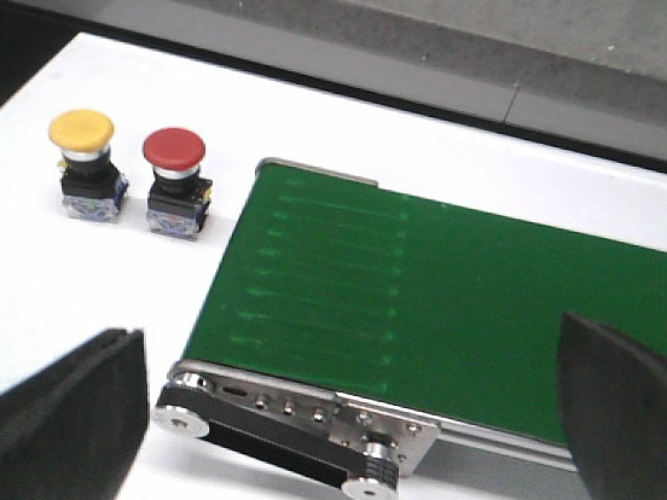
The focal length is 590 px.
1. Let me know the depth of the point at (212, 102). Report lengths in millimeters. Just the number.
530
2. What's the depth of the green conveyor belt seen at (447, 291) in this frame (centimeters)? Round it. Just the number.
34
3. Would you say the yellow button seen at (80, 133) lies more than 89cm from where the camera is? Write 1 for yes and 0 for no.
0
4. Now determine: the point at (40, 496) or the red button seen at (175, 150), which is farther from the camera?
red button seen at (175, 150)
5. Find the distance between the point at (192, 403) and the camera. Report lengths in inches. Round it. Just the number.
11
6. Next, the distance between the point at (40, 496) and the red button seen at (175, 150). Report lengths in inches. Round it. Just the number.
13
